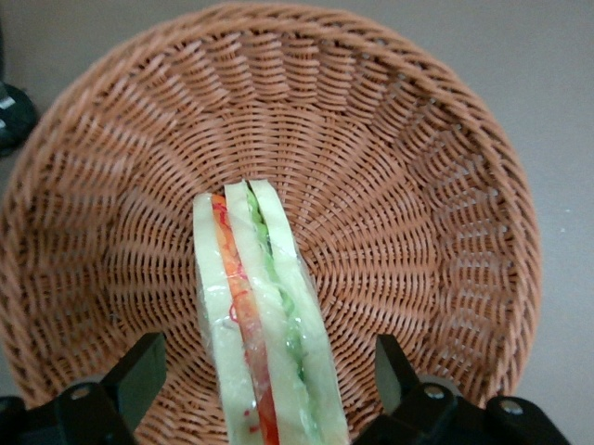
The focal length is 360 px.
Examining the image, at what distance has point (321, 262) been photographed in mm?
235

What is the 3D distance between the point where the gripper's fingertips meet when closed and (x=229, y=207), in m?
0.072

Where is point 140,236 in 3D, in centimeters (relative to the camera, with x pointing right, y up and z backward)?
(-10.3, -0.6, -23.2)

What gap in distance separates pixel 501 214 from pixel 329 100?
0.119 metres

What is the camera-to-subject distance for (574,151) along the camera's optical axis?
0.253 metres

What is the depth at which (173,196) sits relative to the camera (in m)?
0.231

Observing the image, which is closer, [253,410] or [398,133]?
[253,410]

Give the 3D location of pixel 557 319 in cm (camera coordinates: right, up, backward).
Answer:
(18.7, -6.7, -25.9)

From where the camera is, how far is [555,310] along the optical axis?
25.8cm

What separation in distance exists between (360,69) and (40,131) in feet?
0.562

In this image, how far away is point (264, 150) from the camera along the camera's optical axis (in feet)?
0.753

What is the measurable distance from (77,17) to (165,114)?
9.7 cm

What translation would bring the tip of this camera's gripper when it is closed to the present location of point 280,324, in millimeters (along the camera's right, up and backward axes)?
(4, 11, 8)

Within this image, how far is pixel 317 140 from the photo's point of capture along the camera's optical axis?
0.229 meters

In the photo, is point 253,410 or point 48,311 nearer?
point 253,410

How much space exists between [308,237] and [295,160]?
0.050m

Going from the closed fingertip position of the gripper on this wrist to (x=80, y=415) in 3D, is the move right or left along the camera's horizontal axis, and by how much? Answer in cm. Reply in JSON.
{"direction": "left", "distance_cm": 4.7}

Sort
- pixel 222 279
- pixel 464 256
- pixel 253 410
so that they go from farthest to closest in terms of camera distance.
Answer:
pixel 464 256 → pixel 222 279 → pixel 253 410

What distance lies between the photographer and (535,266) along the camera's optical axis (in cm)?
19.4

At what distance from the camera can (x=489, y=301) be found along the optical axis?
0.691 ft

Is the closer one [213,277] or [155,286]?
[213,277]

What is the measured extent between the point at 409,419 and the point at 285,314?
0.075 m

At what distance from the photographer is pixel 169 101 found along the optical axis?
0.688 feet

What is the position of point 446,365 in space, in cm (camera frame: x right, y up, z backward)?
(9.2, -8.7, -22.5)

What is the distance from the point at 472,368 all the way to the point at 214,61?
23.0 centimetres

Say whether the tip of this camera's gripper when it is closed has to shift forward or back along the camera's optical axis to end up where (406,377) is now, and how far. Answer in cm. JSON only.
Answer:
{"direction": "back", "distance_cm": 4.7}

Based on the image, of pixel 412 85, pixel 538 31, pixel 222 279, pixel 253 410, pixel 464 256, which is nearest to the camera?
pixel 253 410
